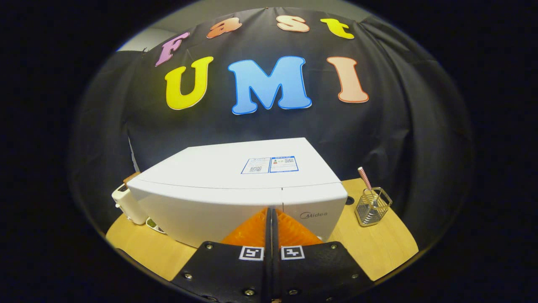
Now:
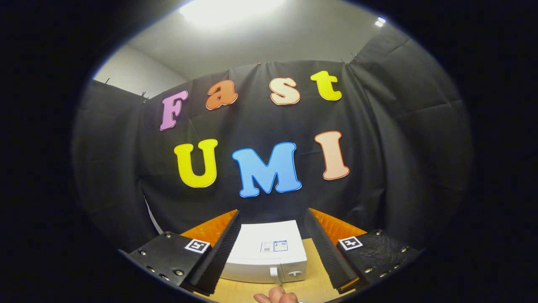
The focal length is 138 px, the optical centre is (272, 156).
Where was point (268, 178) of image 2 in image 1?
[270, 90]
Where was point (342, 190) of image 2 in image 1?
[360, 121]
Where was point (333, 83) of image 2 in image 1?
[344, 28]
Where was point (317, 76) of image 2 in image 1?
[327, 20]
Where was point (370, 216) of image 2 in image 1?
[391, 165]
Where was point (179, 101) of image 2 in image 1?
[179, 40]
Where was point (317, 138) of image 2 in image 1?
[329, 59]
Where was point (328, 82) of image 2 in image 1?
[339, 26]
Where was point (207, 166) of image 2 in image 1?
[197, 83]
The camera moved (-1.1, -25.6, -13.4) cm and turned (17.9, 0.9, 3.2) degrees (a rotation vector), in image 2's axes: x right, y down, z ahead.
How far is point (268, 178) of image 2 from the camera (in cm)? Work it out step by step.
Same point in image 1: (270, 90)
Lens distortion: too large to triangulate
Depth by eye ~ 70.3 cm
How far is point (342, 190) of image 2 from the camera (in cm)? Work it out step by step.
Same point in image 1: (360, 121)
Lens distortion: too large to triangulate
Depth by eye ~ 69.6 cm
